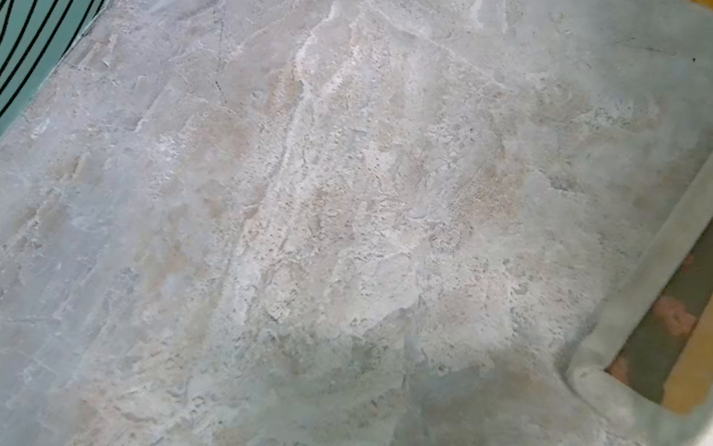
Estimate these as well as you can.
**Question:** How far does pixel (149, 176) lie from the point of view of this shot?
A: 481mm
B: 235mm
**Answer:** B: 235mm

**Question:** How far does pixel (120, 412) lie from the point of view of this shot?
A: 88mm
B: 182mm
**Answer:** B: 182mm

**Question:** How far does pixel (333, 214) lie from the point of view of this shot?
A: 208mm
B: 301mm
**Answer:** A: 208mm

